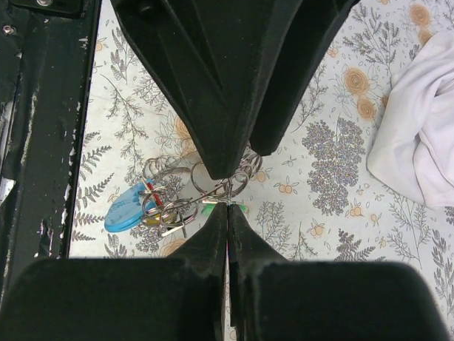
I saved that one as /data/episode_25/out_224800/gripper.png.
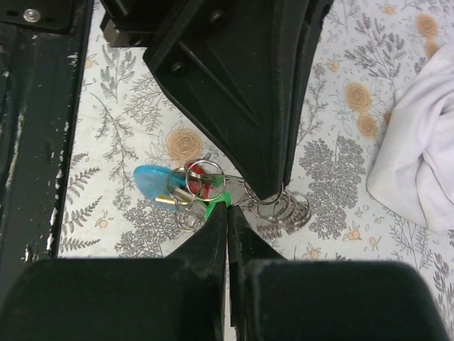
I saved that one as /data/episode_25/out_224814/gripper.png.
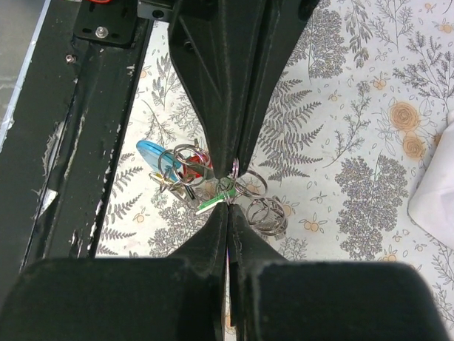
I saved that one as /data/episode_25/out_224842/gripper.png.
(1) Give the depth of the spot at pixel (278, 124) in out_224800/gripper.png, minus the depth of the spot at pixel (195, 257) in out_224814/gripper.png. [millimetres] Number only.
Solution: 64
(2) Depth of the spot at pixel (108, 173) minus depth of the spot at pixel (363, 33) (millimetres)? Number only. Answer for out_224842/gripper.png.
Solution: -65
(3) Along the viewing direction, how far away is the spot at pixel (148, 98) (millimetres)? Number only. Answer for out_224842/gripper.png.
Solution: 344
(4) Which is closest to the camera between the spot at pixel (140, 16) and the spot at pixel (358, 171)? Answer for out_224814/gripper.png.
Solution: spot at pixel (140, 16)
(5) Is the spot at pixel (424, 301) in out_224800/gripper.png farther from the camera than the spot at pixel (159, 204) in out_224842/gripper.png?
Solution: No
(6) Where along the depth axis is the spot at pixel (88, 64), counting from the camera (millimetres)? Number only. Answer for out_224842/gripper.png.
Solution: 346
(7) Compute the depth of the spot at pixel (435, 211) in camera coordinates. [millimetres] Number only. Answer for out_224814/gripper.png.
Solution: 355
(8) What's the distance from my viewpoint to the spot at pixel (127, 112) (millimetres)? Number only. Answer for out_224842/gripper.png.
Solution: 338
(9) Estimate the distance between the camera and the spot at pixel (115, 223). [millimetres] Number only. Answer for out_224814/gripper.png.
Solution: 290
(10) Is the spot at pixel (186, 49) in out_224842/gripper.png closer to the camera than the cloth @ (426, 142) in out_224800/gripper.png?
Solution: Yes
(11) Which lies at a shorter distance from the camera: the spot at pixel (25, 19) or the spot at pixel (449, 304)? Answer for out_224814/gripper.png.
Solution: spot at pixel (25, 19)
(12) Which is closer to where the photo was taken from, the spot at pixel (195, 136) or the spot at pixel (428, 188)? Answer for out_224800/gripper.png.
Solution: spot at pixel (195, 136)
